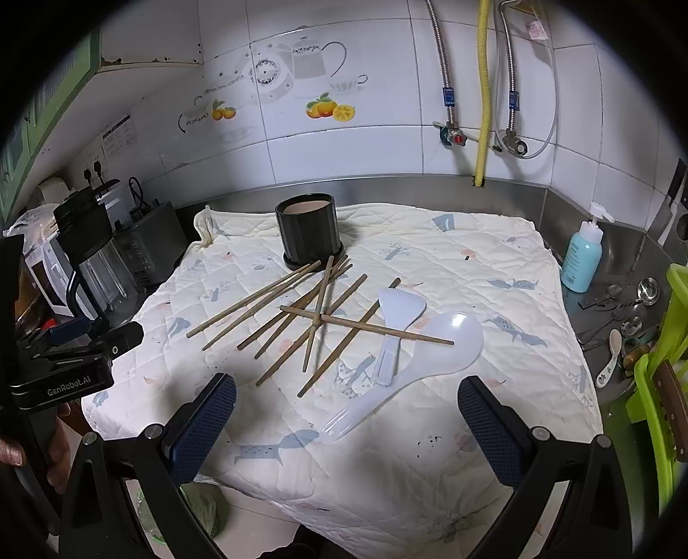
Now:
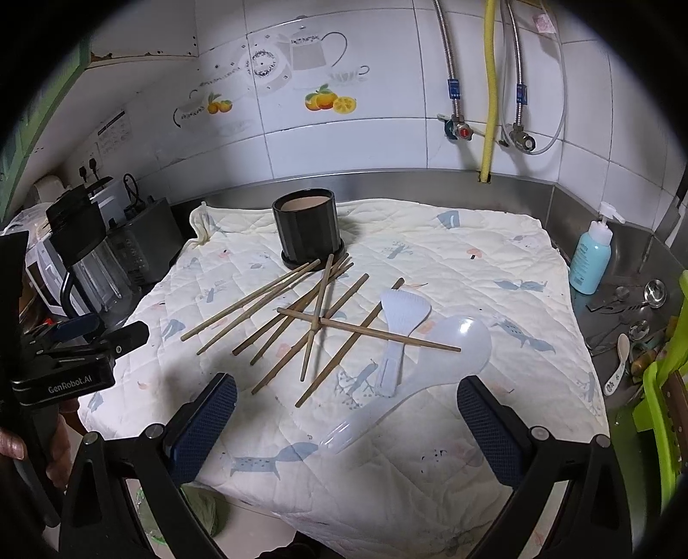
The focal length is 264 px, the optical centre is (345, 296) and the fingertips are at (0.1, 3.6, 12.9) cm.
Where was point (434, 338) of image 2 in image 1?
[428, 332]
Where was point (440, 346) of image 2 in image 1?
[435, 339]
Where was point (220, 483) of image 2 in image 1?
[224, 471]
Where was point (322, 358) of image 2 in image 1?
[323, 352]
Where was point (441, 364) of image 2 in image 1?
[435, 357]
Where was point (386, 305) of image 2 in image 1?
[383, 303]
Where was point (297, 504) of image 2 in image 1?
[299, 489]
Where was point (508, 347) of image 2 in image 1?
[500, 341]
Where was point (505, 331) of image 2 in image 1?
[497, 327]
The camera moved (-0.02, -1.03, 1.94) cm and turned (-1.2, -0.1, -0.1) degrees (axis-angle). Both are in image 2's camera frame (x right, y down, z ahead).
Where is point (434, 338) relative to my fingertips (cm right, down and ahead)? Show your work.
Match in image 1: (428, 332)
Lens distortion: too large to triangulate
Estimated depth: about 28.5 cm
Right of the camera: about 10.0 cm
Down from the camera: about 4.8 cm
From the fingertips = (right, down, depth) - fingertips = (10.0, 4.8, 28.5) - (0.1, 3.6, 12.9) = (9.9, 1.2, 15.6) cm
Would closing now pinch that exact spot? no
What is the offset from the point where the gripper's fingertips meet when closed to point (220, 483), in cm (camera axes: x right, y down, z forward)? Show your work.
Match in image 1: (224, 471)
Lens distortion: too large to triangulate
Estimated depth: about 18.9 cm
Right of the camera: about -12.3 cm
Down from the camera: about 18.3 cm
From the fingertips = (right, down, depth) - fingertips = (-12.3, 18.3, 18.9) - (0.1, 3.6, 12.9) = (-12.4, 14.7, 6.0) cm
Would closing now pinch that exact spot? no
